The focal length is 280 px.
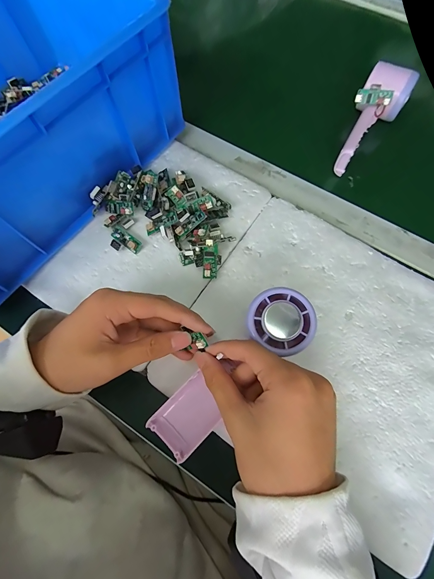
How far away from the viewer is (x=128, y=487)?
0.310 m

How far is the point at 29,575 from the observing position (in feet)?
0.754

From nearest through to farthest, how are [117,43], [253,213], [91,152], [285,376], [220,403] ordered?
[285,376], [220,403], [117,43], [91,152], [253,213]

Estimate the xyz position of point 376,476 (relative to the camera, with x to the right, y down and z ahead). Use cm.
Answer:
(13.5, 15.8, 24.0)

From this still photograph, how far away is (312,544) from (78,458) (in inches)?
10.46

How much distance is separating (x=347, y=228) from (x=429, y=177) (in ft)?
2.170

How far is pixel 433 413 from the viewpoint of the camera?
257 mm

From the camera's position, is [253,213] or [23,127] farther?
[253,213]

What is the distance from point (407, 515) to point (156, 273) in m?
0.306

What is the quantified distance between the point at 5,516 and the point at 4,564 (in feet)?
0.133

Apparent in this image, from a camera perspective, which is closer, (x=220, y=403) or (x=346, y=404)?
(x=220, y=403)

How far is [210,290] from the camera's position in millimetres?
299

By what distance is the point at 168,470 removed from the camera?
0.354m

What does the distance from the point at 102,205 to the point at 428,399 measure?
37.9 centimetres

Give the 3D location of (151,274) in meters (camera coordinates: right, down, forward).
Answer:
(-0.070, -0.015, 0.302)

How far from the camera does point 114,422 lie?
382 millimetres

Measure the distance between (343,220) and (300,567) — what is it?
0.312m

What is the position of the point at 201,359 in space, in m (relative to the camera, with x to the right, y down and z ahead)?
(-0.013, 0.058, 0.235)

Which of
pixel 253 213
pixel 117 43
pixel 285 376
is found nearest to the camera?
pixel 285 376

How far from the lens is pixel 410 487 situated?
23.7 centimetres

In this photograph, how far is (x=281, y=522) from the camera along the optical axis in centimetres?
16.2

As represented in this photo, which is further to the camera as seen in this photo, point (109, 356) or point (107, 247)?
point (107, 247)

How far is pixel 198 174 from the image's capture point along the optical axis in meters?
0.345
